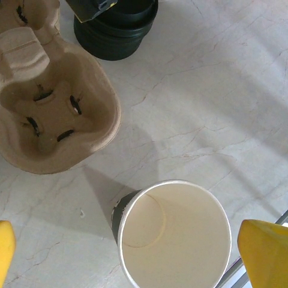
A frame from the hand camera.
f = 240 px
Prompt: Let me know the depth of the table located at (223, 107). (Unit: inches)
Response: 13.2 in

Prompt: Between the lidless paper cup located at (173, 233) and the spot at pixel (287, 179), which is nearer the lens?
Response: The lidless paper cup located at (173, 233)

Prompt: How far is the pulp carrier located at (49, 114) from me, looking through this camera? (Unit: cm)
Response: 23.2 cm

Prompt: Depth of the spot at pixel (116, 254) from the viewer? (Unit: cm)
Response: 26.2 cm

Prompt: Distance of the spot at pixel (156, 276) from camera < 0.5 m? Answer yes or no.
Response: Yes

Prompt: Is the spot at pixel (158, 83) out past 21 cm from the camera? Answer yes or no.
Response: Yes

